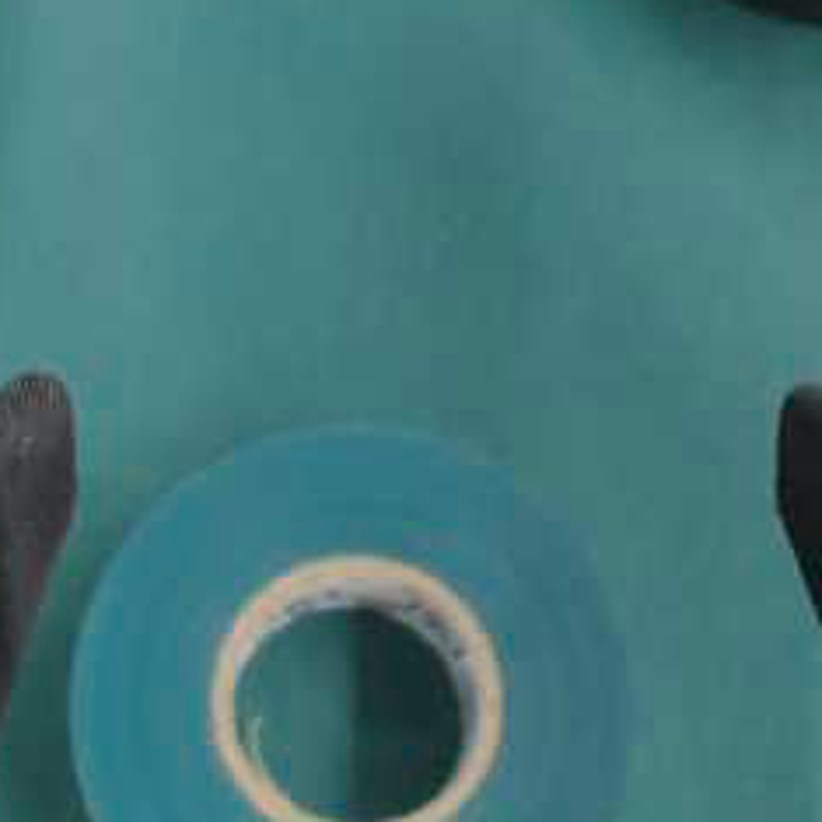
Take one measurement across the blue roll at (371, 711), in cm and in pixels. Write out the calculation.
Actual size ≈ 7.1 cm
Edges: (71, 711), (627, 711)
Size in the image = 627 − 71 = 556 px
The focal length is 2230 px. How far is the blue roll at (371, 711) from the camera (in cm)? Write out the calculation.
Distance from the camera = focal length × actual size ÷ size in the image = 2230 × 7.1 ÷ 556 = 28.5 cm
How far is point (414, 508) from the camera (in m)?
0.292
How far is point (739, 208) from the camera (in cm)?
32.9
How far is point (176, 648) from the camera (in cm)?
28.3
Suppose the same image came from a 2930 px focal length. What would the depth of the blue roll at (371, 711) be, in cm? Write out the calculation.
Distance from the camera = focal length × actual size ÷ size in the image = 2930 × 7.1 ÷ 556 = 37.4 cm
